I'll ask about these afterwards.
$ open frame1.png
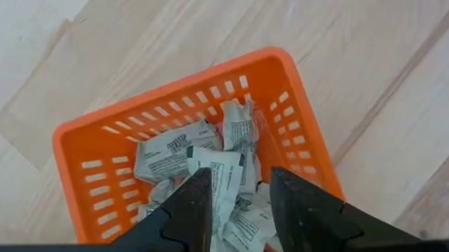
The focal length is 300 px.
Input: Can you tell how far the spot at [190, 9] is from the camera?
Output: 191 mm
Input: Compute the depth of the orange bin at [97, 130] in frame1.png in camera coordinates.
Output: 143 mm
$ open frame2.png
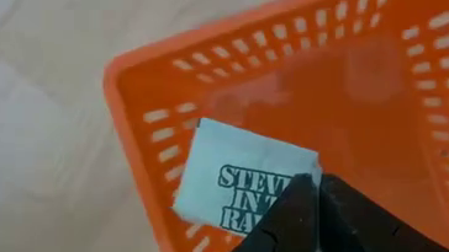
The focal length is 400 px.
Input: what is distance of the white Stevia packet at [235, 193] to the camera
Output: 110 mm
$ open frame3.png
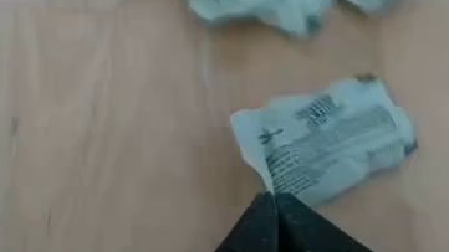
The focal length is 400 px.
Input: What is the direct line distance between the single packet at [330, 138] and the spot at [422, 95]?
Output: 38 mm
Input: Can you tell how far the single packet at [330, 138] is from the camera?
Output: 115 mm
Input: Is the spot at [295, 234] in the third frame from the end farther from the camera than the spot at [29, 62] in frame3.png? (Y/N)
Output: N
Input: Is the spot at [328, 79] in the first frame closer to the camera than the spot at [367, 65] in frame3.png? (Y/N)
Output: N
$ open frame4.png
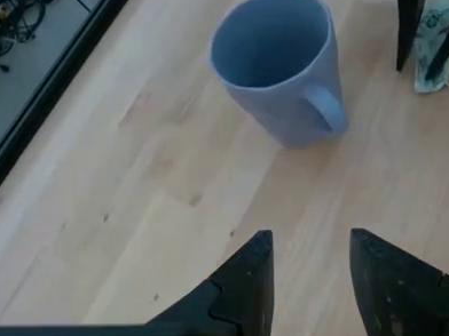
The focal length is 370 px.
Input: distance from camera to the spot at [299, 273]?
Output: 276 mm
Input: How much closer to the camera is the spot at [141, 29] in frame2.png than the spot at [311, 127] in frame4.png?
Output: 103 mm
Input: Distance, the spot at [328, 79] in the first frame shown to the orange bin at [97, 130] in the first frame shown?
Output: 131 mm
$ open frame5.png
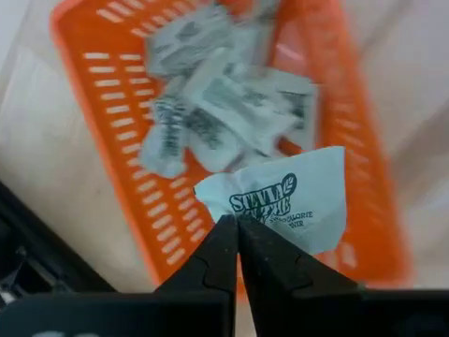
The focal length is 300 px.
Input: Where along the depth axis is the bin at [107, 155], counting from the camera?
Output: 145 mm
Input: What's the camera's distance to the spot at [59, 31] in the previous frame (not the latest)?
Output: 2281 mm
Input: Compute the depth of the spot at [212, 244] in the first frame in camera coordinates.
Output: 161 mm
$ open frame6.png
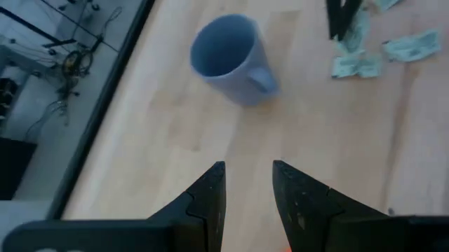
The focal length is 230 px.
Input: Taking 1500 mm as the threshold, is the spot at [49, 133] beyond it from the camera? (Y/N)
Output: Y
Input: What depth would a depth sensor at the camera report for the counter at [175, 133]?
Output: 378 mm
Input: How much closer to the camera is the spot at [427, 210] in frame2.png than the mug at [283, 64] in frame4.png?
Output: 147 mm
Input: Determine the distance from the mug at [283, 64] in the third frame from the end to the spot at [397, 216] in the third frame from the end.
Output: 154 mm
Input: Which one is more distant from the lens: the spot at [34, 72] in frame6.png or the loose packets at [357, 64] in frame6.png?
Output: The spot at [34, 72] in frame6.png
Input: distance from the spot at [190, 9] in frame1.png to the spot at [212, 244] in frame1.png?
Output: 143 mm
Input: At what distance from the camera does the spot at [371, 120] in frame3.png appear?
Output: 116 mm
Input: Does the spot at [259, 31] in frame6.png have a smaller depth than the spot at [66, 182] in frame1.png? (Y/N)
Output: N
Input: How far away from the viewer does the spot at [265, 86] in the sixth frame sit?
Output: 245 mm
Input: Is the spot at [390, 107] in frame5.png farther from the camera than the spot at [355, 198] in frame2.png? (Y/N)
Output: Y
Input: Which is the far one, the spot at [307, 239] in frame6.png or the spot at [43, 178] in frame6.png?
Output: The spot at [43, 178] in frame6.png
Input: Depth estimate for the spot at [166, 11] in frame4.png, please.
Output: 470 mm
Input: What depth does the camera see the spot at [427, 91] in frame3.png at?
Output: 129 mm
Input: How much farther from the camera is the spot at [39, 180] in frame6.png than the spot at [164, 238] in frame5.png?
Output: 1920 mm
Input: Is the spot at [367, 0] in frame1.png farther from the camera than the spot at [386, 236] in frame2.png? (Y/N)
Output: Y
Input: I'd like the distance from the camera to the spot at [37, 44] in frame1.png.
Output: 201 mm
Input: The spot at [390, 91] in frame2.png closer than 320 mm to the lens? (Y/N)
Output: Y
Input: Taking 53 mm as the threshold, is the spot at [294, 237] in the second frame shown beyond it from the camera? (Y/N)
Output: Y
